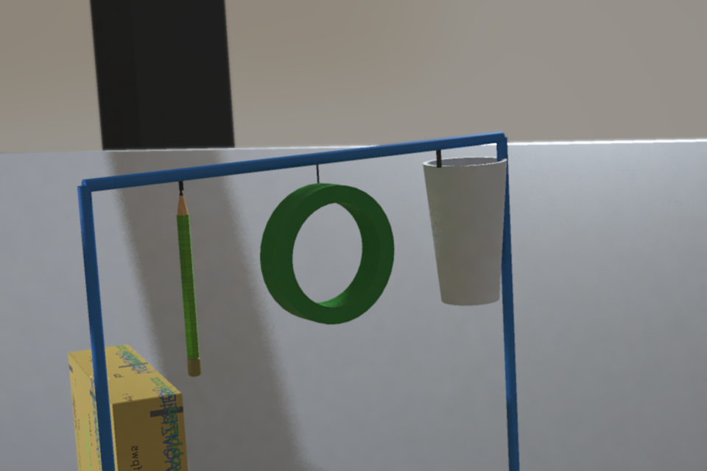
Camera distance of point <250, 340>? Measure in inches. 66.1 inches.
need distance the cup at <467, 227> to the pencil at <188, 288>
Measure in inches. 9.3 inches.
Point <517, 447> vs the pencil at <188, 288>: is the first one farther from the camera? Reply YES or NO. YES.
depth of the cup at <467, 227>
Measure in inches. 41.2 inches.
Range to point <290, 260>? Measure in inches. 37.4 inches.
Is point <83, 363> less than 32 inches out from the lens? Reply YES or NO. NO.
